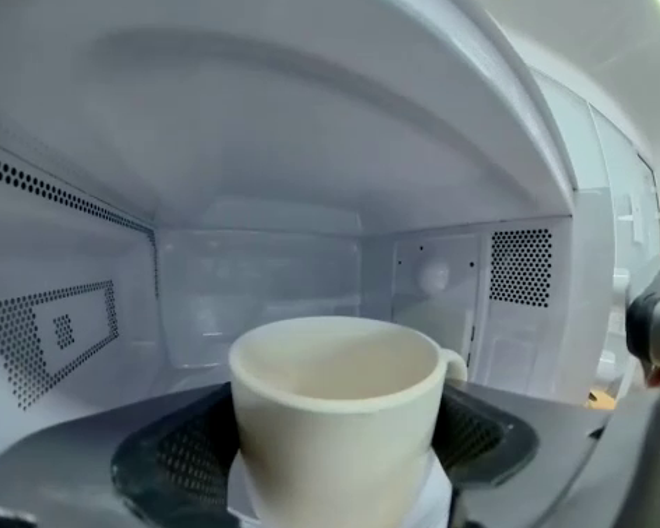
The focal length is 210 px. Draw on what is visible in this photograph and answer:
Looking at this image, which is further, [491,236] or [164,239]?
[164,239]

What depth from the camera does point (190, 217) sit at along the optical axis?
0.210 meters

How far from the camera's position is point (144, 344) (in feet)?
0.620

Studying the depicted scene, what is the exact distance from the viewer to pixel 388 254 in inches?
10.80

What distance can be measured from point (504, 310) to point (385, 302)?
0.152 m

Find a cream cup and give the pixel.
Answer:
(332,443)

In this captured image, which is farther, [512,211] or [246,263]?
[246,263]

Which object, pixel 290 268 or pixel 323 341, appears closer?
pixel 323 341

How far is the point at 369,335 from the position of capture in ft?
0.322

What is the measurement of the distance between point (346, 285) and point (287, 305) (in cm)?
9.4

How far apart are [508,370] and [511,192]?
14.3cm

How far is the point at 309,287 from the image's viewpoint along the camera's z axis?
301 millimetres

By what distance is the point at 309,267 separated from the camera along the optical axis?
30.0cm

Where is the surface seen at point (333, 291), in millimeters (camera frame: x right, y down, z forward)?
(5, 41, 315)

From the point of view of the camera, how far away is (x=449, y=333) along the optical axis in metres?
0.187

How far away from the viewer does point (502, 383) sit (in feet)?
0.435

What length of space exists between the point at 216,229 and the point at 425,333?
0.278m

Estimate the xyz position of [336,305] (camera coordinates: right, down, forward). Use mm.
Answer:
(10, 63, 317)
